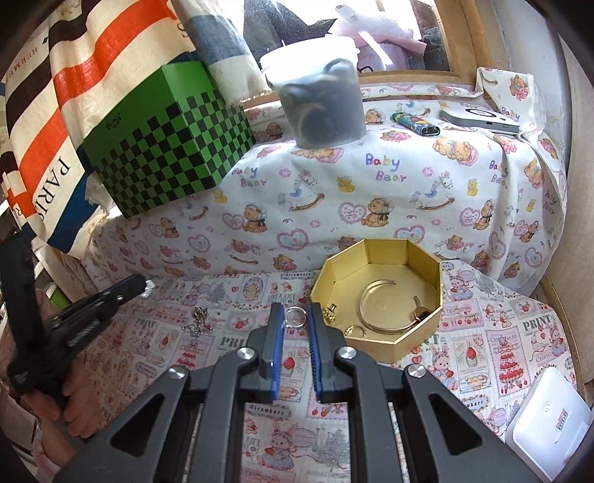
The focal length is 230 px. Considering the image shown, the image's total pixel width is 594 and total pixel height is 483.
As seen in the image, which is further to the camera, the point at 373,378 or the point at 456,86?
the point at 456,86

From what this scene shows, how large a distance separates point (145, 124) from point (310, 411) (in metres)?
0.30

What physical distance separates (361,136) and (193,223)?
0.22m

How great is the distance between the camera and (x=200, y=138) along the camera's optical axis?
17.6cm

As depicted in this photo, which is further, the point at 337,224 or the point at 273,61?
the point at 337,224

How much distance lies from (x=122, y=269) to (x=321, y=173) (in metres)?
0.45

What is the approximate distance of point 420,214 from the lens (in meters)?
0.20

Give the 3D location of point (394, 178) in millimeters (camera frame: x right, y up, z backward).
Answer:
(88, 64, -182)

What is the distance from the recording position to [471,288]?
196 mm

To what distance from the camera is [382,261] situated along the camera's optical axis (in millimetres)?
251

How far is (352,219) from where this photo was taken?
0.23 meters

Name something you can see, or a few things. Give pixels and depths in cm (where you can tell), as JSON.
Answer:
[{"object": "lighter", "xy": [415, 123], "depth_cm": 17.7}, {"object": "green checkered box", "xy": [167, 148], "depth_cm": 17.4}, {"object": "white case", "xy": [548, 424]}, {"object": "translucent tub", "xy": [319, 100], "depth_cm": 16.7}, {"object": "silver ring", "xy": [296, 317]}, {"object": "gold octagonal box", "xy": [382, 297], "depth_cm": 22.0}]

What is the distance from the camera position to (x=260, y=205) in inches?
9.27

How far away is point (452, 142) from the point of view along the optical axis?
15.0cm

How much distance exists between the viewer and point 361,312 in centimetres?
21.1

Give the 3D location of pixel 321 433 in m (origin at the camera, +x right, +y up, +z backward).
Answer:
(0.021, -0.145, -0.137)

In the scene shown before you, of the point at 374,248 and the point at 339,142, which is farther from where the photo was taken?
the point at 374,248

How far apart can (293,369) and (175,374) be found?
5.89 inches
